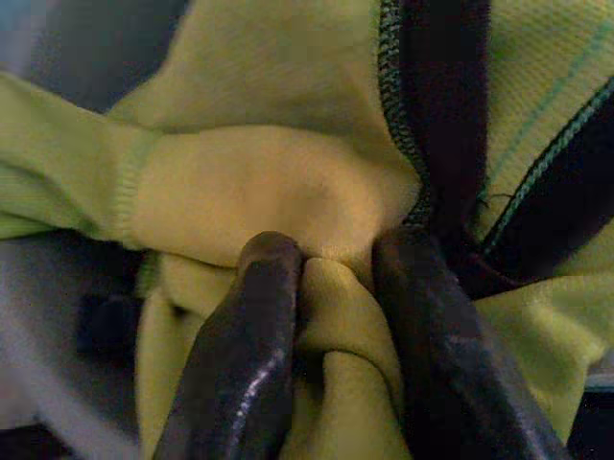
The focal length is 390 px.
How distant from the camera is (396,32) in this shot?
0.074 m

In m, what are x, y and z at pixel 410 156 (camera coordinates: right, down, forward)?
(0.023, -0.017, 0.090)

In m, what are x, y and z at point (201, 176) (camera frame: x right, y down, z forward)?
(-0.031, -0.015, 0.107)

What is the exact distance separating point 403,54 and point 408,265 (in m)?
0.041

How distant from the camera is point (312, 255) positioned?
8.8 cm

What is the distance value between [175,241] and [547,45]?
9.8cm

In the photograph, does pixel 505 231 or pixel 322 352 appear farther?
pixel 505 231

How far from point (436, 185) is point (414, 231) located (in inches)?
0.51

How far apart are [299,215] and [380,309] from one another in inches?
1.20

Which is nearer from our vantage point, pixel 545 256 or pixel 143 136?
pixel 545 256

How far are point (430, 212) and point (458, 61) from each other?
0.120 feet

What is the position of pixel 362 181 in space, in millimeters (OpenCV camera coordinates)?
(12, -12, 92)

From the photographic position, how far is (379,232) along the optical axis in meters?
0.090

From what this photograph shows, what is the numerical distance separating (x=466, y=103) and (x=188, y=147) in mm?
76

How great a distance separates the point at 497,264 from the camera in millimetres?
95

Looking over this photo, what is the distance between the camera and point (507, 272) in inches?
3.72

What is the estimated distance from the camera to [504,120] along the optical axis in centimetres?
8.0

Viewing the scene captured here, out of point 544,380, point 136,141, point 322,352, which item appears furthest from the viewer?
point 136,141

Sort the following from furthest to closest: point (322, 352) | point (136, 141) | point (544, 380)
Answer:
point (136, 141), point (544, 380), point (322, 352)

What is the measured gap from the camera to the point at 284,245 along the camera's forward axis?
82 mm

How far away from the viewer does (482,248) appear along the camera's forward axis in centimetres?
9.5

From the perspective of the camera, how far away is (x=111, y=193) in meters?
0.118
